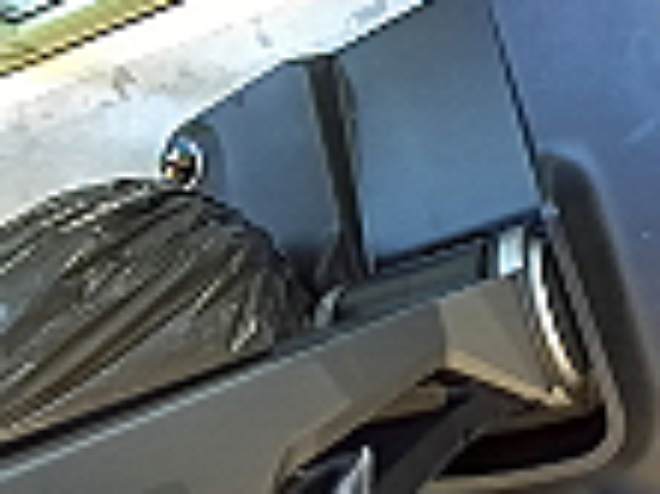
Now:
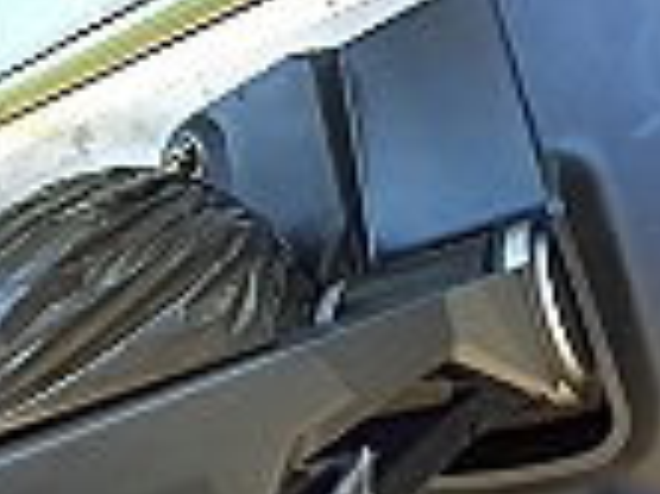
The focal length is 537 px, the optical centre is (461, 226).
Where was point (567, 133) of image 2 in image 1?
[561, 138]
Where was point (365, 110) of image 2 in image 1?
[359, 115]
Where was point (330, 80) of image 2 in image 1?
[324, 86]
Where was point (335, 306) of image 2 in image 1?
[332, 313]
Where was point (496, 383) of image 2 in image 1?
[491, 389]
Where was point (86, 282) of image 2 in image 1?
[87, 295]
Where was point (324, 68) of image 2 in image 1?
[318, 74]
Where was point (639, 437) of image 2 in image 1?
[633, 439]
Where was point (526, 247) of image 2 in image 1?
[519, 252]
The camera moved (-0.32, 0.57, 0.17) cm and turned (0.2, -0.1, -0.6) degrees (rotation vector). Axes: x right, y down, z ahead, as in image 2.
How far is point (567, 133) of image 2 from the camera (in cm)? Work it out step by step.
Match in image 1: (561, 138)
Lens distortion: small
Corrected for the turn = (561, 138) rotated by (-0.2, 0.1, 0.6) degrees = (563, 141)
Shift in y = 141 − 133 = 8 px, too small to triangulate
Depth ≈ 40.9 cm
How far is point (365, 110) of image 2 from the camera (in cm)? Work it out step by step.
Match in image 1: (359, 115)
Lens distortion: small
Corrected for the turn = (359, 115) rotated by (-0.2, 0.1, 0.6) degrees = (361, 116)
Shift in y = 116 − 110 = 6 px, too small to triangulate
Depth ≈ 54.7 cm
